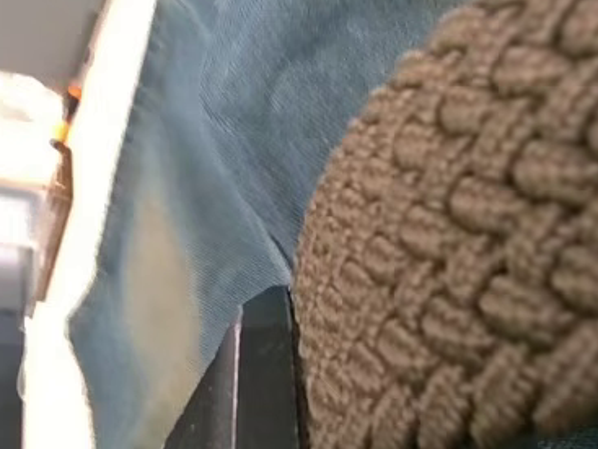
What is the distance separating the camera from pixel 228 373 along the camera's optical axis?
68 millimetres

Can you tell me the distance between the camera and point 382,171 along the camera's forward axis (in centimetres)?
6.4

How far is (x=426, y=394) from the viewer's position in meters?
0.06

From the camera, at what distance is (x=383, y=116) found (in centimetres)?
6.6

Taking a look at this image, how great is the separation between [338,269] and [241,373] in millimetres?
15

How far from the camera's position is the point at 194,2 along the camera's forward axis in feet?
0.85

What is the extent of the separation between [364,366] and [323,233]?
16mm

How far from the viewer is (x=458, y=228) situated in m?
0.06

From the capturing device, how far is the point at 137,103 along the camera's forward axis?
0.33 meters

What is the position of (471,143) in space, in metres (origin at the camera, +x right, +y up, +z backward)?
(0.016, 0.007, -0.058)

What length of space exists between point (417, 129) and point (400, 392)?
0.03m

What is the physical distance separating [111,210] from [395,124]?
31.6 centimetres

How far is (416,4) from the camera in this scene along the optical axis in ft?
0.36

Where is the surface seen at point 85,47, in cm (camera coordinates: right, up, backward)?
(-22.9, 18.9, -69.1)

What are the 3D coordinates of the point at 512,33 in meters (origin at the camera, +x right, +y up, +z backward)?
(0.019, 0.017, -0.059)

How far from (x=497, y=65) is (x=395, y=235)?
0.70 inches

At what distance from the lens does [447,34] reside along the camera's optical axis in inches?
2.42
